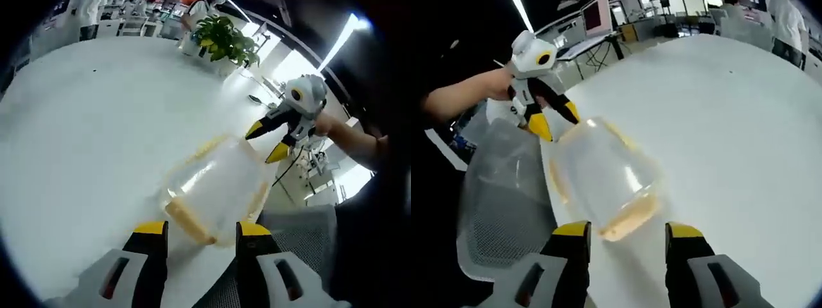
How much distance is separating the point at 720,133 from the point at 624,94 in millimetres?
280

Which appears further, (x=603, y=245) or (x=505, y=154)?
(x=505, y=154)

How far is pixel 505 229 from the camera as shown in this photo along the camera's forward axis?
0.565 feet

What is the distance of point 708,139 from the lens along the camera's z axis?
0.718 feet

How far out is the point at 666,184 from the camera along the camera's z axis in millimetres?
206

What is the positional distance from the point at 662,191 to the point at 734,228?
0.119 metres

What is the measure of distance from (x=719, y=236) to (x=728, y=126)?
0.636ft

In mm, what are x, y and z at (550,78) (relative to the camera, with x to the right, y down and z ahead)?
(-134, -152, 250)

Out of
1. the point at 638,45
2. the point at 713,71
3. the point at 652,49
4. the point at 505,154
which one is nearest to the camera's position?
the point at 505,154

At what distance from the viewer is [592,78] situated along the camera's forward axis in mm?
601

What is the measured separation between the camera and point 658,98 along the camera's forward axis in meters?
0.332

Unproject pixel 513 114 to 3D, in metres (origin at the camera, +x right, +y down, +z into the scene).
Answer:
(-0.580, -0.223, 0.673)

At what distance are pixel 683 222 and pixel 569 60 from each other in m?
0.691

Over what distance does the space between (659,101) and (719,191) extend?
0.242 meters

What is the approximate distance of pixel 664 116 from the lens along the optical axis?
0.949 feet

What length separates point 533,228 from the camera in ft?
0.728

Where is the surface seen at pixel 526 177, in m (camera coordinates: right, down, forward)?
(-0.224, 0.057, 0.318)

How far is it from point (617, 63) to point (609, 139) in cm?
59.7

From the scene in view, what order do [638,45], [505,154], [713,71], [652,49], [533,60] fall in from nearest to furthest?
[533,60] → [505,154] → [713,71] → [652,49] → [638,45]

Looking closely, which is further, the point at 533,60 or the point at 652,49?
the point at 652,49

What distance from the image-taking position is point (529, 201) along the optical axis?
0.896 ft

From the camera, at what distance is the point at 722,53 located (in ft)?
1.331

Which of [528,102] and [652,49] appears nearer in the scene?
[528,102]
